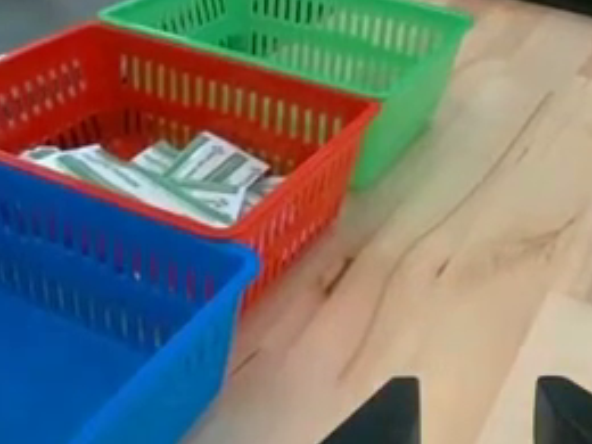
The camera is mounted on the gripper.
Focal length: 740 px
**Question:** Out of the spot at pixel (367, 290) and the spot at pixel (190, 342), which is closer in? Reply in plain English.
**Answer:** The spot at pixel (190, 342) is closest.

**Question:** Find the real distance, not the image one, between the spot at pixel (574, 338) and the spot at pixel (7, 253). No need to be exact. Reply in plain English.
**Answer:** 213 mm

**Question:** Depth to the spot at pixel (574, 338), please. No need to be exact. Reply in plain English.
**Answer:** Roughly 270 mm.

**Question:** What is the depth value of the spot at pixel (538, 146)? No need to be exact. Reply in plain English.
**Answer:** Looks like 385 mm.

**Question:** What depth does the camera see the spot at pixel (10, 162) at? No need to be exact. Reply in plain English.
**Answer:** I'd say 265 mm.

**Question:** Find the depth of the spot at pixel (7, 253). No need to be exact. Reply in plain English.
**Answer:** Looks like 284 mm.

